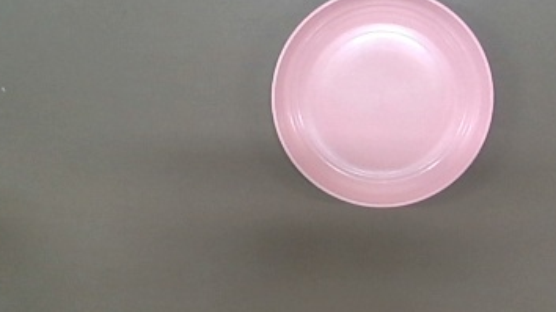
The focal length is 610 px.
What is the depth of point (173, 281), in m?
0.596
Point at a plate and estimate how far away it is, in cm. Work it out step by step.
Pixel: (382, 80)
Opposite edges: (272, 97), (492, 97)
Apparent size = 492 - 272 = 220 px
Actual size ≈ 19.7 cm
Distance = focal length * actual size / apparent size = 610 * 19.7 / 220 = 54.6 cm
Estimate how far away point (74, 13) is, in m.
0.559
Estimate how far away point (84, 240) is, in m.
0.591
